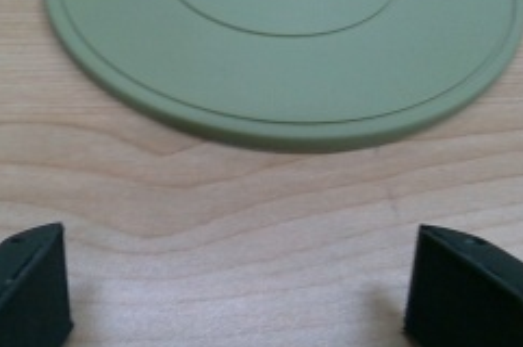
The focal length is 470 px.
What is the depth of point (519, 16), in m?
0.144
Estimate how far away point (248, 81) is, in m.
0.131
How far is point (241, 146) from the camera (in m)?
0.125
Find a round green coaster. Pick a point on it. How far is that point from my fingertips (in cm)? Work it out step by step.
Where the fingertips would meet: pixel (240, 254), depth ≈ 11.2 cm
Round green coaster: pixel (283, 59), depth ≈ 13.4 cm
Forward = object depth - fingertip depth = 13.4 - 11.2 = 2.2 cm
Right of the fingertips ≈ 1.4 cm
Down from the fingertips ≈ -5.5 cm
Distance = sqrt(forward^2 + right^2 + down^2) = sqrt(2.2^2 + 1.4^2 + (-5.5)^2) = 6.1 cm
